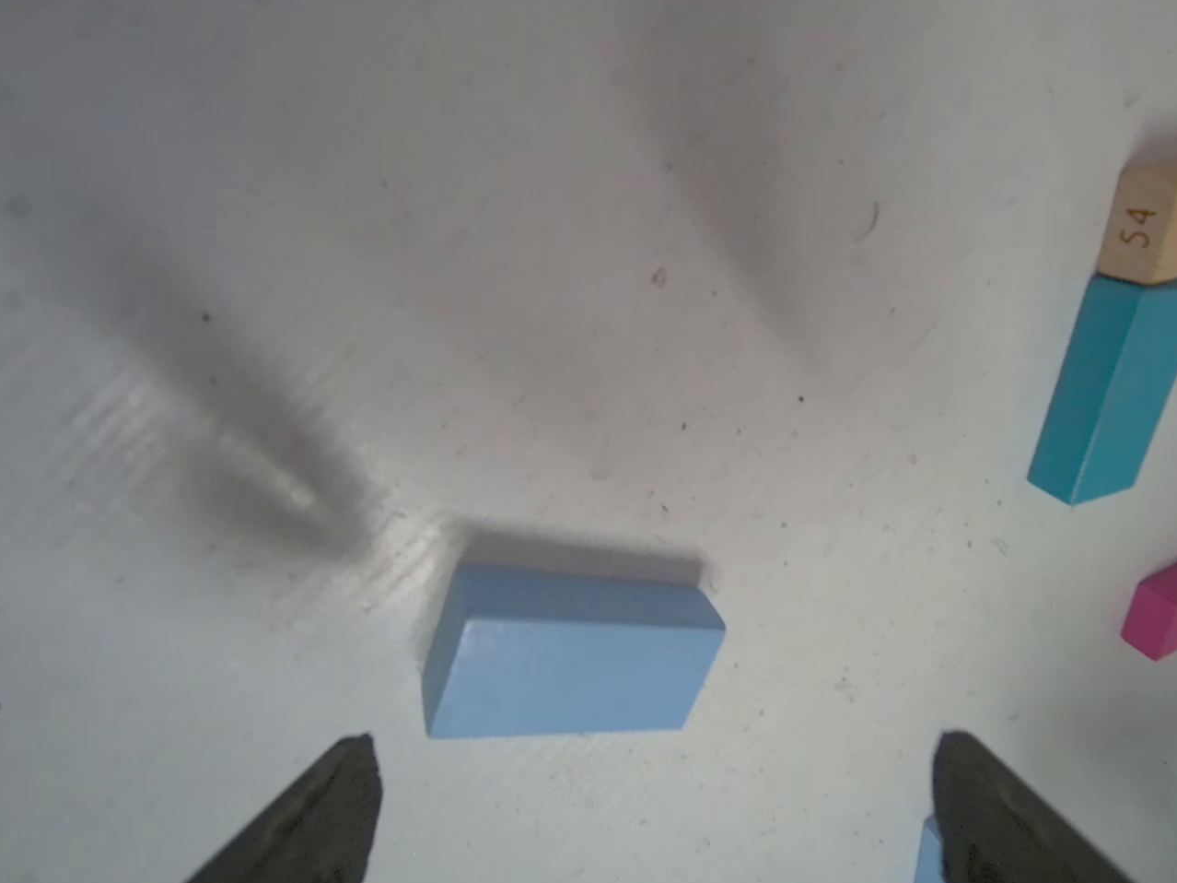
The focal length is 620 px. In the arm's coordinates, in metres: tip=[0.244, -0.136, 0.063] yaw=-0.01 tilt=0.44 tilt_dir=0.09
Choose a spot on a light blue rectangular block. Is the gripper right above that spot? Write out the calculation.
Light blue rectangular block: pixel (554, 655)
Spot straight below the gripper: (516, 550)
Error right in the image: about 0.002 m
Error up in the image: about -0.017 m
Image right, in the arm's axes = (cos(yaw), sin(yaw)) = (cos(-0.01), sin(-0.01)) = (1.000, -0.010)
Image up, in the arm's axes = (-sin(yaw), cos(yaw)) = (0.010, 1.000)
Move = error right * image right + error up * image up = 0.002 * (1.000, -0.010) + (-0.017) * (0.010, 1.000) = (0.002, -0.017) m
Goal = tip + move = (0.244, -0.136) + (0.002, -0.017) = (0.246, -0.153) m
Distance to move = sqrt(0.002^2 + (-0.017)^2) = 0.017 m
Lined up (within 0.02 m)? 0.017 < 0.02, so yes
